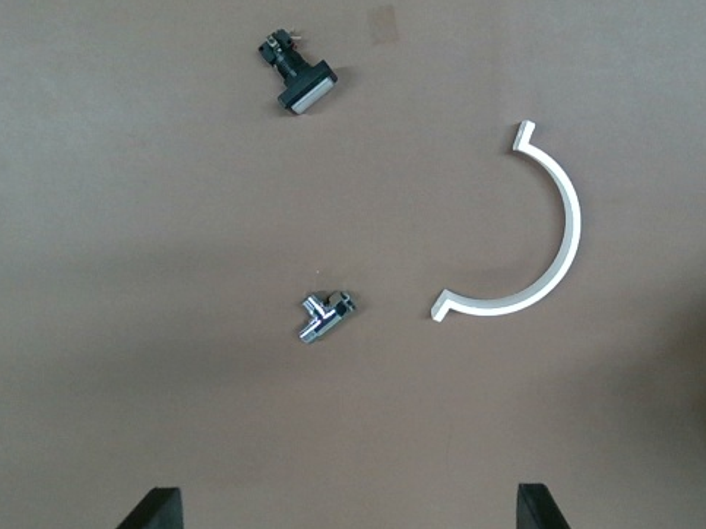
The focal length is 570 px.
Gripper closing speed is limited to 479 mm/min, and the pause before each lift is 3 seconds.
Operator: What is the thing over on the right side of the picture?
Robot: It is a white, C-shaped curved piece with short bent ends.
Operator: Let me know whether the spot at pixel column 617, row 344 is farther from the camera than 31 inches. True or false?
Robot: false
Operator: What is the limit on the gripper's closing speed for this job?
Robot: 479 mm/min
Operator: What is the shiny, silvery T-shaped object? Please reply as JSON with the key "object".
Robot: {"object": "metal pipe tee fitting"}
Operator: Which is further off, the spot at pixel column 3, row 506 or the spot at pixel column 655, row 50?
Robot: the spot at pixel column 3, row 506
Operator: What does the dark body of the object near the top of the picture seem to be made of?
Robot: Black plastic
